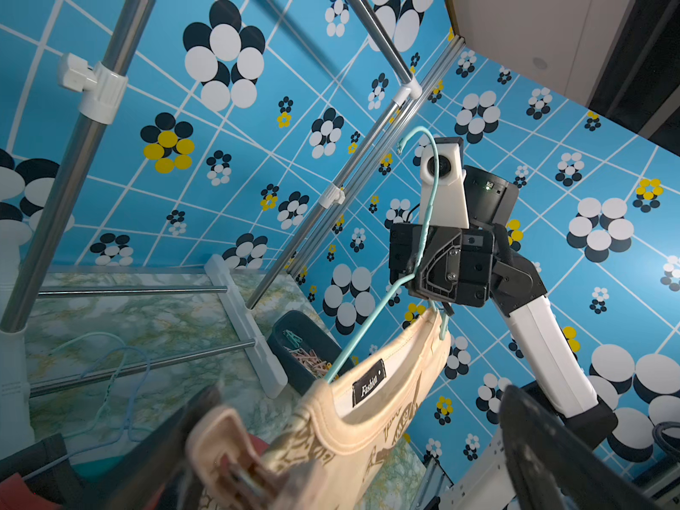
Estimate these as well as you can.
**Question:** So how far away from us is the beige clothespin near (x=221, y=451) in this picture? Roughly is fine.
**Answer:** 91 millimetres.

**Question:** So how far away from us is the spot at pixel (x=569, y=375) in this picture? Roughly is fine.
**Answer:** 380 millimetres.

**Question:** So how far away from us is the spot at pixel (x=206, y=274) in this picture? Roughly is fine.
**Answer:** 819 millimetres.

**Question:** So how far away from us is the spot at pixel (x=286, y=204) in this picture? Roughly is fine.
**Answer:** 896 millimetres.

